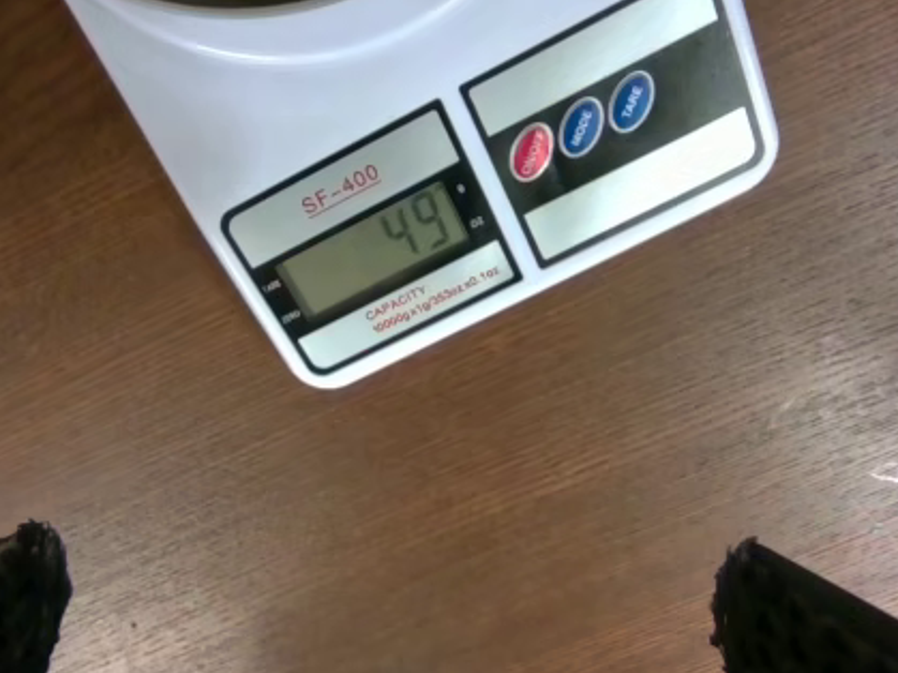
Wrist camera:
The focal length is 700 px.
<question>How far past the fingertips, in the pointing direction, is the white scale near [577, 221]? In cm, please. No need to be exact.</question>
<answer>roughly 12 centimetres</answer>
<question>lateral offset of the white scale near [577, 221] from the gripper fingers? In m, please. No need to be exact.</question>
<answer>0.05 metres right</answer>
